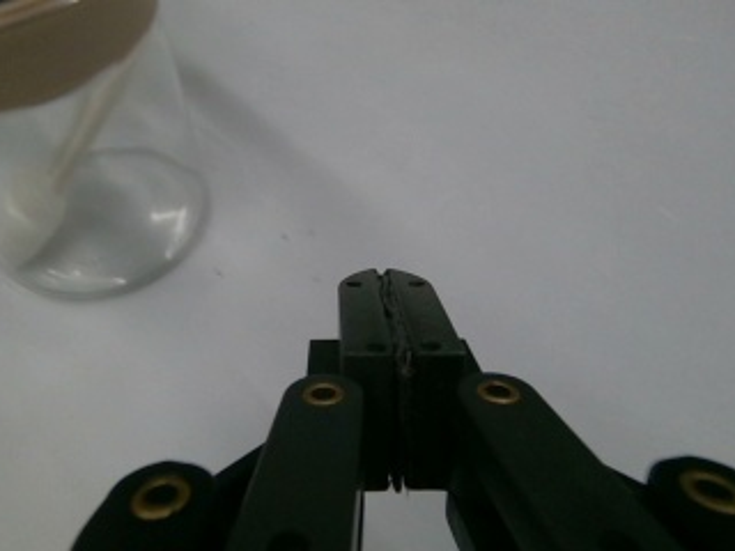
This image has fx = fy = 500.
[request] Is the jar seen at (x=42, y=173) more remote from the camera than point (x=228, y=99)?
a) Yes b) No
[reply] b
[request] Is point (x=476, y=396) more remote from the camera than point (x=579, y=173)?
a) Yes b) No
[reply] b
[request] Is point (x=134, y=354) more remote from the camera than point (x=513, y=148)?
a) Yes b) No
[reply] b
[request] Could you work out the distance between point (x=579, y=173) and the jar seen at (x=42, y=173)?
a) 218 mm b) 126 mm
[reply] a
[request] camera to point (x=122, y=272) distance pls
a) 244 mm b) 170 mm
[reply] b
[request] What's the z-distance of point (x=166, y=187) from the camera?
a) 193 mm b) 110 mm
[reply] a
